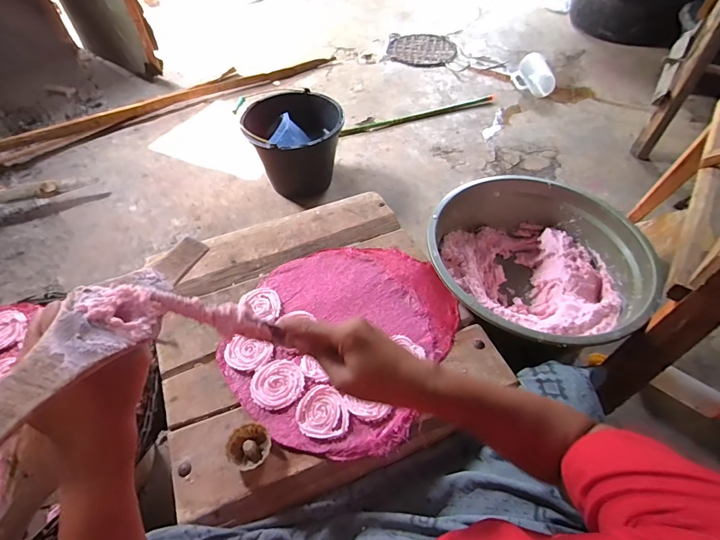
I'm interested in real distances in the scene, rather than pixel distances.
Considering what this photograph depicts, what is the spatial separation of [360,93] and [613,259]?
136.2 cm

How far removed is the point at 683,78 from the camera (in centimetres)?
115.4

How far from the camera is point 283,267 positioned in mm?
752

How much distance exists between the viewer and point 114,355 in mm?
286

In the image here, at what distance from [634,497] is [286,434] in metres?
0.417

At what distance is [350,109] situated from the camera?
1.703 metres

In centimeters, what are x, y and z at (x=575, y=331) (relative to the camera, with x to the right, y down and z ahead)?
(39.0, 11.2, 70.9)

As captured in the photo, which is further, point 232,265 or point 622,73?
point 622,73

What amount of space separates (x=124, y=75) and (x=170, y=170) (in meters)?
0.869

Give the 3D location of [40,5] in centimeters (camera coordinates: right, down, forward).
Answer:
(-155.7, -129.0, 190.7)

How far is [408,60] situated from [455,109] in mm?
479

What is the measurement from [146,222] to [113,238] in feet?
0.360

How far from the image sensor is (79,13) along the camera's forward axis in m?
1.890

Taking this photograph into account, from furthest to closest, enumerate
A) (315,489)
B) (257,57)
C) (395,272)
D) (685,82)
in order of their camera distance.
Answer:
(257,57)
(685,82)
(395,272)
(315,489)

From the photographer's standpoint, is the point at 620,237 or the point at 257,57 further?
the point at 257,57

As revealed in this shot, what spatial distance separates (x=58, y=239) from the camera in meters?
1.277

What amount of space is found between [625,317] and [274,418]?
0.638 meters

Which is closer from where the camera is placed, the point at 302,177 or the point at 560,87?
the point at 302,177

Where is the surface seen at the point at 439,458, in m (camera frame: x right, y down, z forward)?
(0.116, 0.275, 0.572)

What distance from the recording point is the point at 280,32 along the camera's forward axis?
2269 mm

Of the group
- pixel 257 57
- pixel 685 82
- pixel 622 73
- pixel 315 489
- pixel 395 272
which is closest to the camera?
pixel 315 489

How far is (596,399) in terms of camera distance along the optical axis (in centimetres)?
57.2

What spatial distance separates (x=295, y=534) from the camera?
0.514m
